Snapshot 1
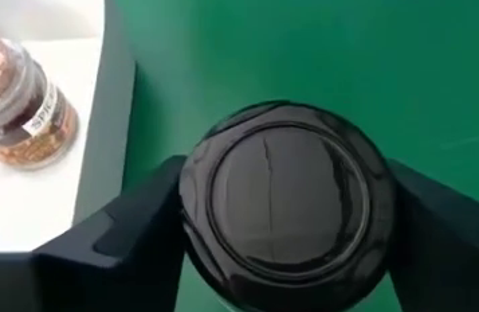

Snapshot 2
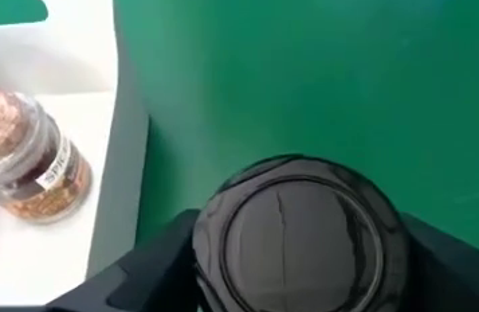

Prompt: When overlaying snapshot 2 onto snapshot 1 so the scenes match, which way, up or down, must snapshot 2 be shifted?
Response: Up

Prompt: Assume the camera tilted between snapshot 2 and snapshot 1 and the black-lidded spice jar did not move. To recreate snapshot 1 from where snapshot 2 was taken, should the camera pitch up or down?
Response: Down

